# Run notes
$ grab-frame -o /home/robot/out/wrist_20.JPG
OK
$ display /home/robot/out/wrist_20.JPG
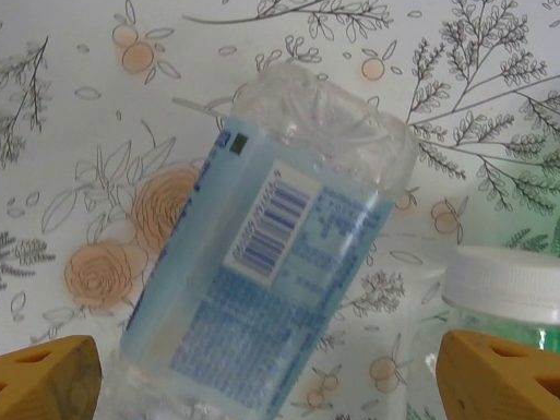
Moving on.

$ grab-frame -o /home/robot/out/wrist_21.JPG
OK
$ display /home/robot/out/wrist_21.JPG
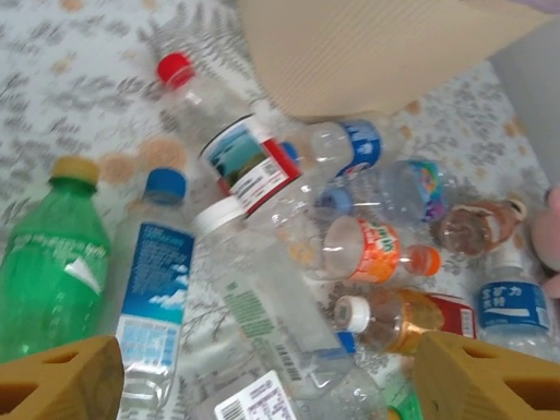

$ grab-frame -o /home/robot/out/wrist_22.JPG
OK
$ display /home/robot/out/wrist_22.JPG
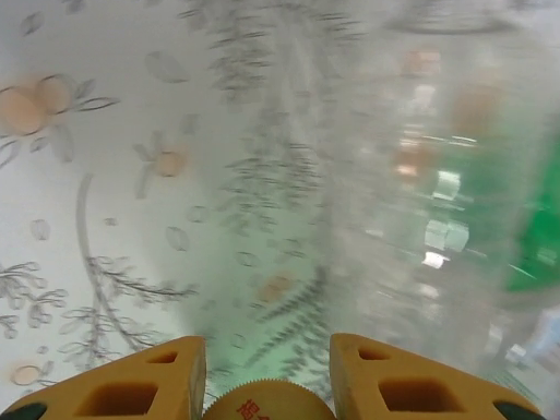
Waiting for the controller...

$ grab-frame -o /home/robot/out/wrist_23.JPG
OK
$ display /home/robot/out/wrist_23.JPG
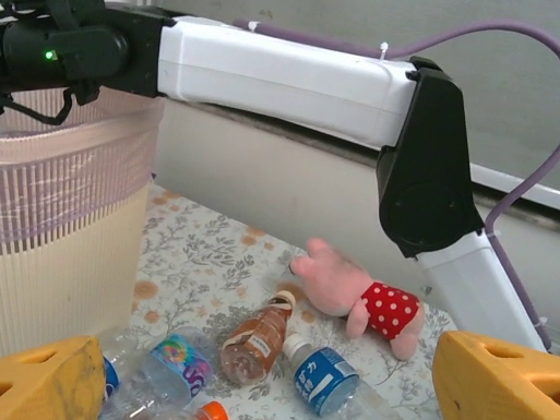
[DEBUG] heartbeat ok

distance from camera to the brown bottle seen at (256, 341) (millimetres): 487
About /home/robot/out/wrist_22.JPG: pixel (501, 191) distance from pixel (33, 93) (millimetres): 226
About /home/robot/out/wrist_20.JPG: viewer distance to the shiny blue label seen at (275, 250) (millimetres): 120
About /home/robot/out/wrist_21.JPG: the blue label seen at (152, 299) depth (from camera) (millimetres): 264
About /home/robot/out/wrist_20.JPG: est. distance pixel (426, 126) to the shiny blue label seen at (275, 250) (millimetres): 95
